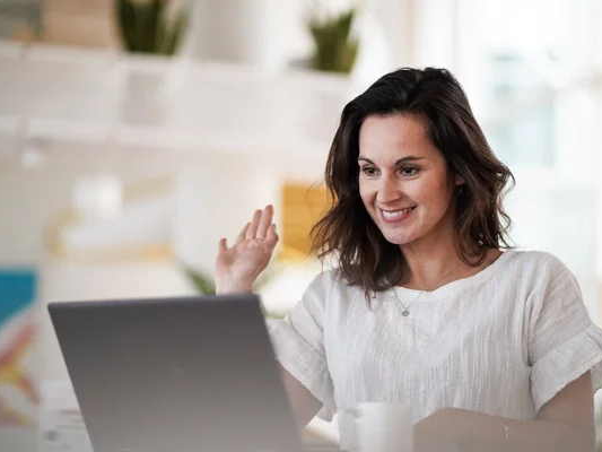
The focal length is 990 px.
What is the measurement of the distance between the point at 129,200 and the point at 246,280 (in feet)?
25.5

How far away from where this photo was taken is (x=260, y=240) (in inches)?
81.2

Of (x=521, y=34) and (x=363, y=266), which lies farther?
(x=521, y=34)

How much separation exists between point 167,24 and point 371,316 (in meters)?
4.23

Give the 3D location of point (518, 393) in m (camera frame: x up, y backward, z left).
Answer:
(-0.33, -1.96, -0.43)

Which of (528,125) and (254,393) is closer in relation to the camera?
(254,393)

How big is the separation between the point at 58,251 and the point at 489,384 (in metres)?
7.77

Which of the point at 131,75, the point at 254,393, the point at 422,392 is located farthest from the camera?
the point at 131,75

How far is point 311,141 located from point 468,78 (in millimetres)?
1591

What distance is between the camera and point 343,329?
212 centimetres

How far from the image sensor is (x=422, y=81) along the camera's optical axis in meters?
2.04

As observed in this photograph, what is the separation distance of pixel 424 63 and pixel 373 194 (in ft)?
18.2

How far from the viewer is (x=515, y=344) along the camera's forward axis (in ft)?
6.46

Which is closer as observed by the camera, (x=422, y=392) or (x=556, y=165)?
(x=422, y=392)

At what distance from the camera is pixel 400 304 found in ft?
6.92

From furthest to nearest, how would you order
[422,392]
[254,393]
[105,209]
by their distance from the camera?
[105,209] → [422,392] → [254,393]

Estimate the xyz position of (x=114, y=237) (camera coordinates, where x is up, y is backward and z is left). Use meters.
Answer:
(-0.11, -9.27, 1.75)

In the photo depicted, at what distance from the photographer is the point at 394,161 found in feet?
6.53

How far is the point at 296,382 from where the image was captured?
2115 millimetres

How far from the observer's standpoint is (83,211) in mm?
8961

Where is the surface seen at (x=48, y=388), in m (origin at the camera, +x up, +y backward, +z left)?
(-0.40, -2.44, 0.62)

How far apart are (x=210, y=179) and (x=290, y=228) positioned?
1.20 m

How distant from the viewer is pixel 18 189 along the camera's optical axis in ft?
30.9
